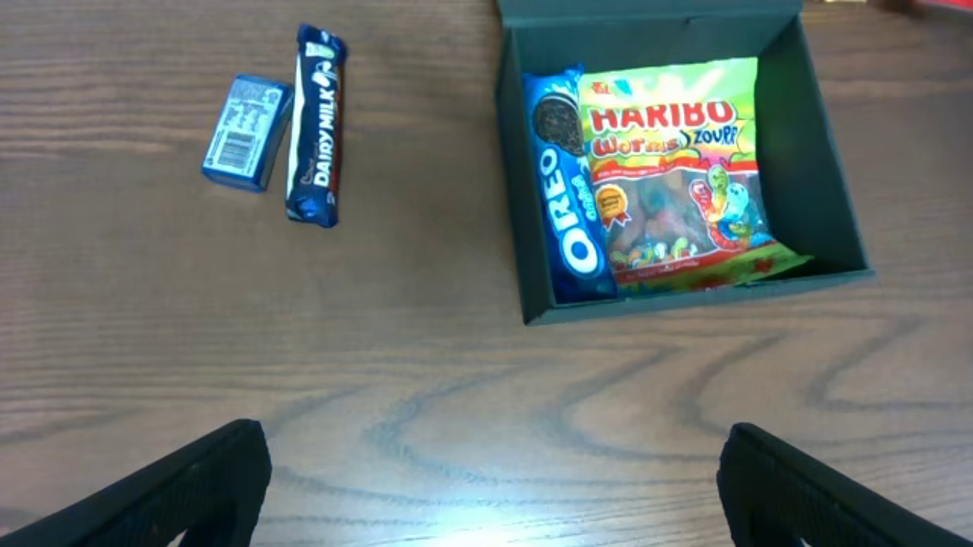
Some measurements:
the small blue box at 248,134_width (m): 0.041
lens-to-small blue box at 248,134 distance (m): 0.337
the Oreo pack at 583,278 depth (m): 0.312
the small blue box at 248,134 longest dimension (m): 0.080
